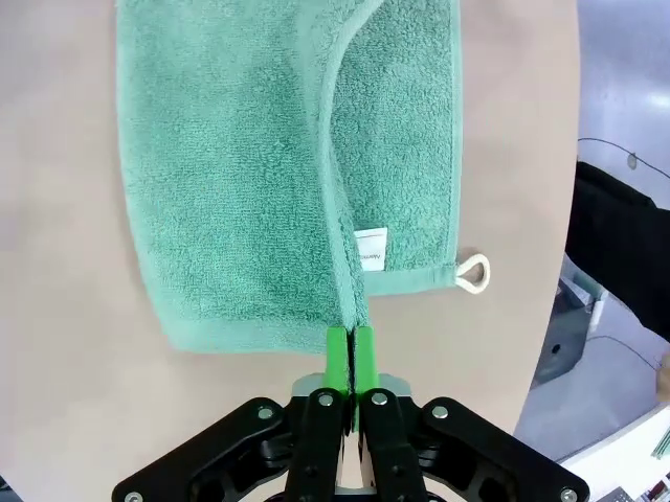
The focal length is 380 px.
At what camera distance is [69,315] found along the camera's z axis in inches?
8.24

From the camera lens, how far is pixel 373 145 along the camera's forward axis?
0.673 ft

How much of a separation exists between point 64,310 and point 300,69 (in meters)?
0.214

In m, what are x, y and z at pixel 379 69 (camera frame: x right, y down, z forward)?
(0.023, -0.106, 0.190)

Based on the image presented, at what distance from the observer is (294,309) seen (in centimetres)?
22.7

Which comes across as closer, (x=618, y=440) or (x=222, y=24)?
(x=222, y=24)

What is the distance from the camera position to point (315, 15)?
169 millimetres

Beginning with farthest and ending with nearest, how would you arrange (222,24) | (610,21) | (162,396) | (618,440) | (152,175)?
1. (610,21)
2. (618,440)
3. (162,396)
4. (152,175)
5. (222,24)

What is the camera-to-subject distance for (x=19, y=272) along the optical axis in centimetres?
19.1

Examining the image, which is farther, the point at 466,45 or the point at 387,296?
the point at 387,296

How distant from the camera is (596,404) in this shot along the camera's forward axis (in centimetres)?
192.6

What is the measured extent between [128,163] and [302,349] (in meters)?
0.156

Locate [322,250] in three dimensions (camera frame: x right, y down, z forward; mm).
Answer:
(-8, -6, 219)

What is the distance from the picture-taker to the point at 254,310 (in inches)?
9.01

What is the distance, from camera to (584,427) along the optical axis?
2.017 meters

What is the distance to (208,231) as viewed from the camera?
20.7cm

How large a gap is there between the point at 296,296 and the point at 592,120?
151.5 cm

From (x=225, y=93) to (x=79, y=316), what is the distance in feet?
0.567

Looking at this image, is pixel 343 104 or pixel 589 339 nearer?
pixel 343 104

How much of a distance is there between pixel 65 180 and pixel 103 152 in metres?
0.031

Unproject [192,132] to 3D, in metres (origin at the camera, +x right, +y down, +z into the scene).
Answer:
(-0.078, -0.069, 0.184)

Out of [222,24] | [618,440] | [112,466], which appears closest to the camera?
[222,24]

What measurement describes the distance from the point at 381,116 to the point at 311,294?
11.1 cm
